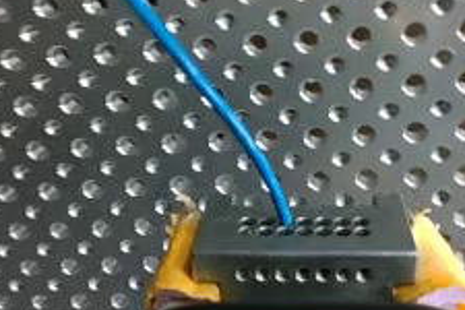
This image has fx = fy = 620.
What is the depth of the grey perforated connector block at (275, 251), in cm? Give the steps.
Actual span ≈ 4.0 cm
Endpoints: (194, 254), (413, 247)
Span in the image = √((413 − 194)² + (254 − 247)²) = 219 px
Depth = focal length × actual span ÷ span in the image = 620 × 4.0 ÷ 219 = 11.3 cm
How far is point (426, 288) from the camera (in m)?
0.113
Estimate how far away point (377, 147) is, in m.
0.252
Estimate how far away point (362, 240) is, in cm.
11.5
